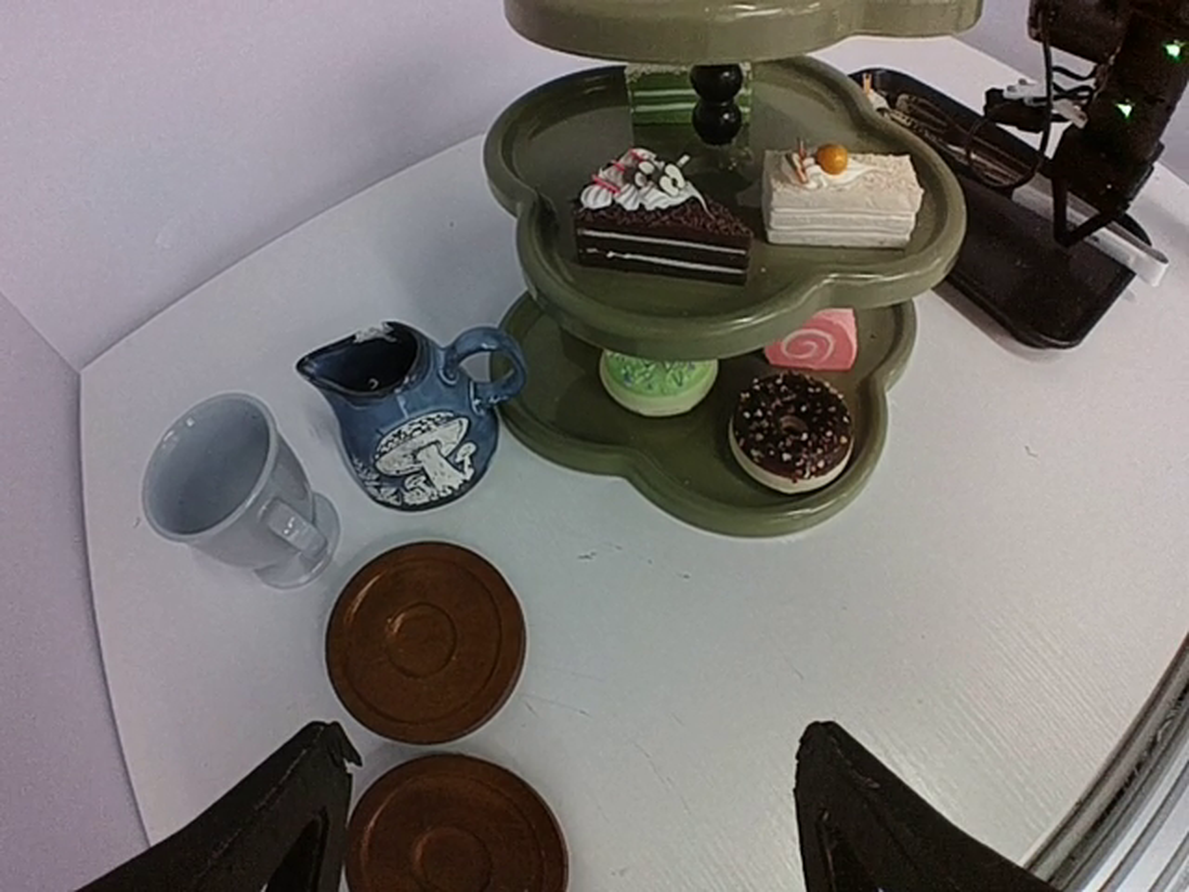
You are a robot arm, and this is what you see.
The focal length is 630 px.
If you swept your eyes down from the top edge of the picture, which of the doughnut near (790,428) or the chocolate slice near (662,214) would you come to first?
the chocolate slice

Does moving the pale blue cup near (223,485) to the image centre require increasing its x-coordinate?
yes

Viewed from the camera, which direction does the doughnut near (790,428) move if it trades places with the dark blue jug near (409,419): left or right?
left

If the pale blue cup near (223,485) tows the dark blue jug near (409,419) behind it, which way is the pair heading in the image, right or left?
left

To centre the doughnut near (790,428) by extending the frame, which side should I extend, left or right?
right

